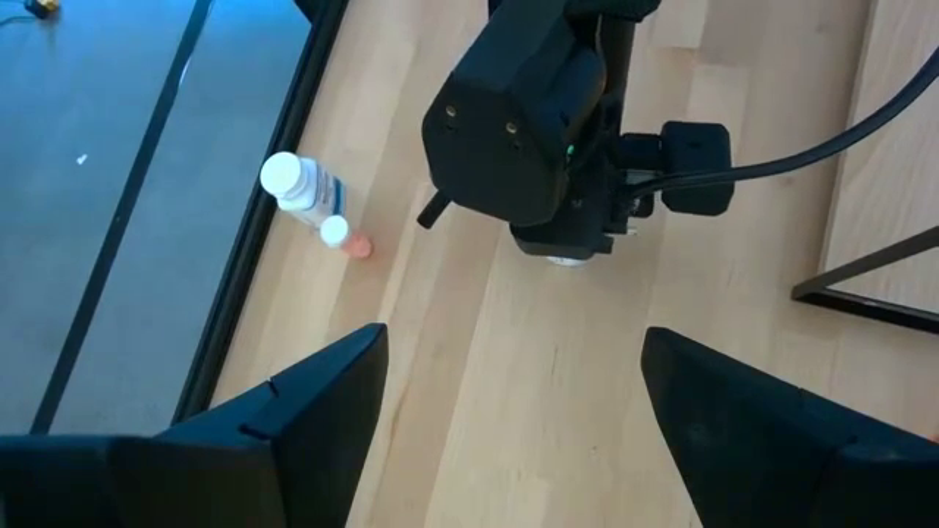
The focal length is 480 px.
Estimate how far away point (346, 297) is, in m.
0.461
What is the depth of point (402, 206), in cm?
47.1
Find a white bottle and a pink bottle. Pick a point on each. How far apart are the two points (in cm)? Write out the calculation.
White bottle: pixel (308, 191), depth ≈ 42.2 cm
Pink bottle: pixel (346, 239), depth ≈ 41.2 cm
Offset across the image ≈ 5.7 cm
Depth offset = 42.2 − 41.2 = 1.0 cm
Distance = √(offset across the image² + depth offset²) = √(5.7² + 1.0²) = 5.8 cm
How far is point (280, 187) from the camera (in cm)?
40.6
